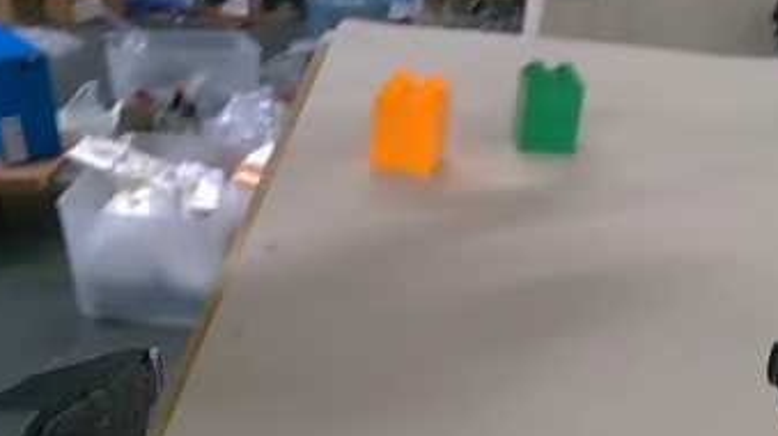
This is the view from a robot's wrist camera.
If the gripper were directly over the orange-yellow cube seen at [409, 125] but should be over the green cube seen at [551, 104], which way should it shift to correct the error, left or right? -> Right.
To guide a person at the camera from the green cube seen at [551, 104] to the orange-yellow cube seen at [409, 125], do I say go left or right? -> Left.
